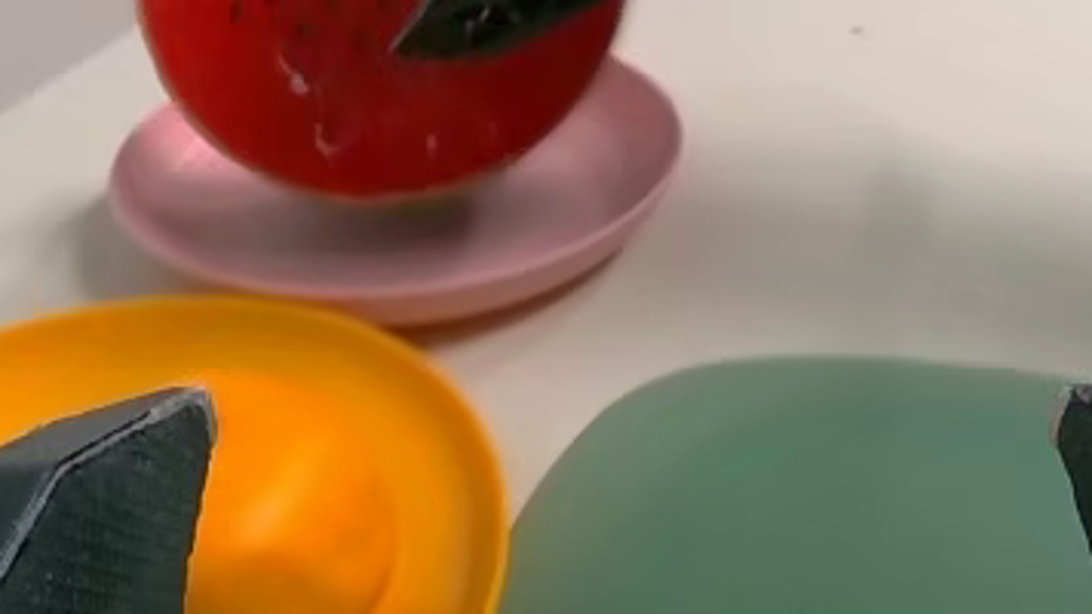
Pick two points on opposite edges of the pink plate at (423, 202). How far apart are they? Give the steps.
Real size ≈ 17.1 cm
Endpoints: (126, 231), (667, 179)
Apparent size = √((667 − 126)² + (231 − 179)²) = 543 px
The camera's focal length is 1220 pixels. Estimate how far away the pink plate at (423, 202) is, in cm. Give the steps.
Distance from the camera = focal length × real size ÷ apparent size = 1220 × 17.1 ÷ 543 = 38.4 cm
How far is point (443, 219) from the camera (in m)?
0.400
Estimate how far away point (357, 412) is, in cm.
31.7
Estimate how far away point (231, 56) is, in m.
0.368
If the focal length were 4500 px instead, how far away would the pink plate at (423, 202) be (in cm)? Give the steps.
Distance from the camera = focal length × real size ÷ apparent size = 4500 × 17.1 ÷ 543 = 141.7 cm
